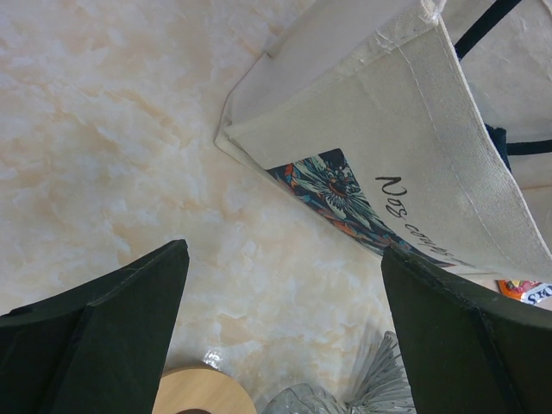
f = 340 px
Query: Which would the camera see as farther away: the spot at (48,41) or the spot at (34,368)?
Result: The spot at (48,41)
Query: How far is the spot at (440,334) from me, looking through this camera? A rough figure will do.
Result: 9 centimeters
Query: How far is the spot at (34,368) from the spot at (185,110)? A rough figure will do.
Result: 30 centimeters
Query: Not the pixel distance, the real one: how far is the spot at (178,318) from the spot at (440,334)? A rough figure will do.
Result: 25 centimeters
